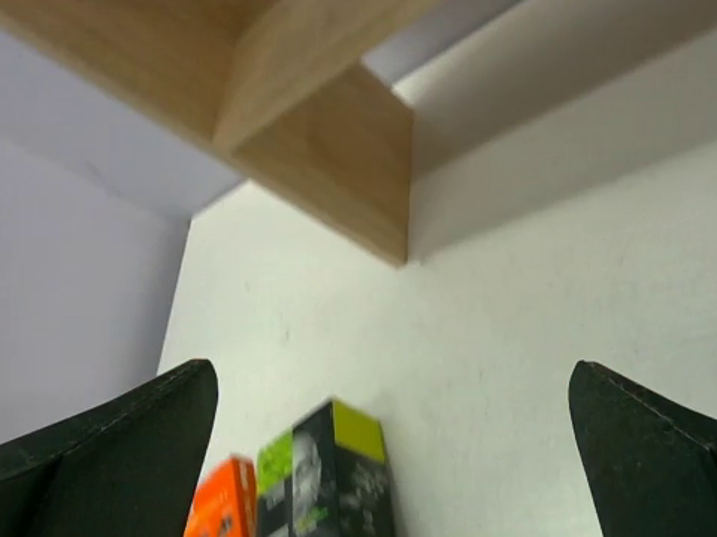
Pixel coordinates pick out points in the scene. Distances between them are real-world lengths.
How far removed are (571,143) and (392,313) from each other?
0.213m

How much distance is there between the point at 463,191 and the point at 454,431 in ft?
0.723

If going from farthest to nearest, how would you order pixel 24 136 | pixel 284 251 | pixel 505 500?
pixel 24 136
pixel 284 251
pixel 505 500

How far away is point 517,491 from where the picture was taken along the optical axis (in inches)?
14.95

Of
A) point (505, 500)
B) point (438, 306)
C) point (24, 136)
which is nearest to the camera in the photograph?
point (505, 500)

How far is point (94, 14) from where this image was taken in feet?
1.282

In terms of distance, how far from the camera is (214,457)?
2.135 ft

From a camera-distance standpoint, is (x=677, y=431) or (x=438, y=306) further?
(x=438, y=306)

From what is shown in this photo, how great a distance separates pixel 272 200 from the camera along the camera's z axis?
2.626 ft

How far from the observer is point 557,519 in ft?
1.155

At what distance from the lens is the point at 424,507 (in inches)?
16.79

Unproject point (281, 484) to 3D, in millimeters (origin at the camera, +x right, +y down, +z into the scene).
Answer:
(-60, 170, 460)

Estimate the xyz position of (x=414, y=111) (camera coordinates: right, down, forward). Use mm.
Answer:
(62, -172, 648)

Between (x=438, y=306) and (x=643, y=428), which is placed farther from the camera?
(x=438, y=306)

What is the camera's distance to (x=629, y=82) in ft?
1.485

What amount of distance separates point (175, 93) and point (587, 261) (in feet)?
1.028

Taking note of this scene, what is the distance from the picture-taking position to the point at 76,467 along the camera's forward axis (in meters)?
0.088

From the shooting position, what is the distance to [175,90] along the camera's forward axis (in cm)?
41.9

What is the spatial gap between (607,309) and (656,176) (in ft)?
0.335

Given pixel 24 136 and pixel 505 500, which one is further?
pixel 24 136

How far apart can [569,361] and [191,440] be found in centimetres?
31.7

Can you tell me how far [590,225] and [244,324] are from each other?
1.441ft

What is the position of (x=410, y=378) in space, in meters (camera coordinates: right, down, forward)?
(0.044, 0.093, 0.491)
